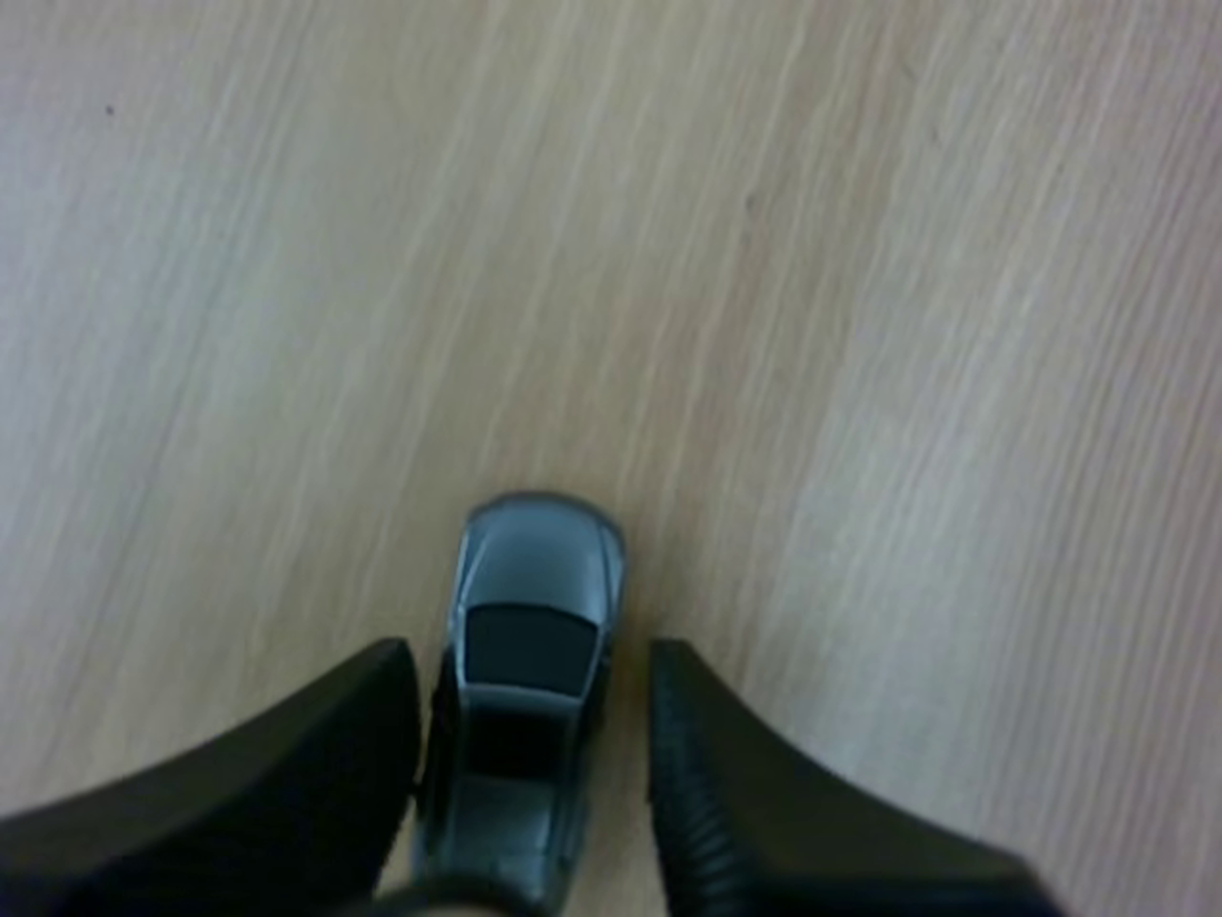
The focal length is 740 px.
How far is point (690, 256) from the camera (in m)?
0.132
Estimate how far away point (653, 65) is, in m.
0.132
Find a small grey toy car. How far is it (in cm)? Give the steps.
Position in the image: (518, 711)
Edge pixels: (436, 687), (598, 714)
Size in pixels = sqrt((598 - 436)**2 + (714 - 687)**2) = 164 px
Real size ~ 2.5 cm
Distance from the camera = focal length * real size / size in pixels = 740 * 2.5 / 164 = 11.3 cm
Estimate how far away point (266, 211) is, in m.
0.129
